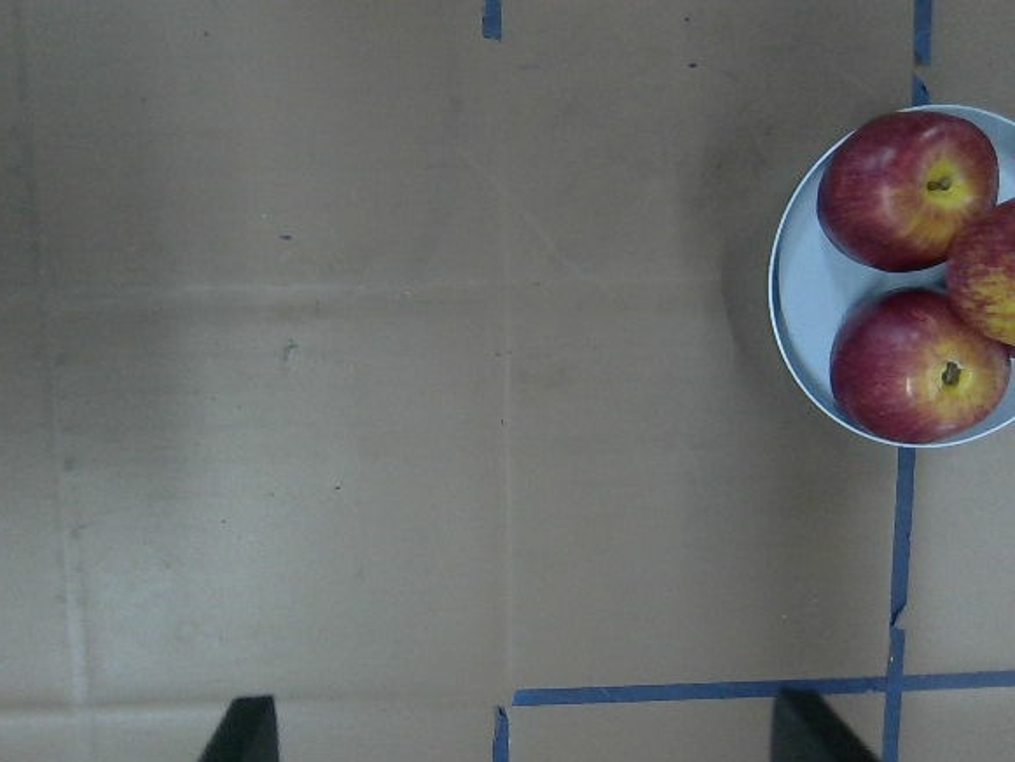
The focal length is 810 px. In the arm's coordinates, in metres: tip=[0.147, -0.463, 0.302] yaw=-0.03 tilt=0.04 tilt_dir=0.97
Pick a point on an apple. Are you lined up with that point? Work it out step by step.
Apple: pixel (912, 175)
Going straight down, the gripper lands at: (471, 490)
Error right in the image ≈ 0.209 m
Error up in the image ≈ 0.156 m
Image right, in the arm's axes = (cos(yaw), sin(yaw)) = (cos(-0.03), sin(-0.03)) = (1.000, -0.030)
Image up, in the arm's axes = (-sin(yaw), cos(yaw)) = (0.030, 1.000)
Move = error right · image right + error up · image up = 0.209 · (1.000, -0.030) + 0.156 · (0.030, 1.000) = (0.214, 0.150) m
New position = tip + move = (0.147, -0.463) + (0.214, 0.150) = (0.361, -0.313) m
Length of the move = √(0.214² + 0.150²) = 0.261 m
Lined up (within 0.02 m)? 0.261 ≥ 0.02, so no
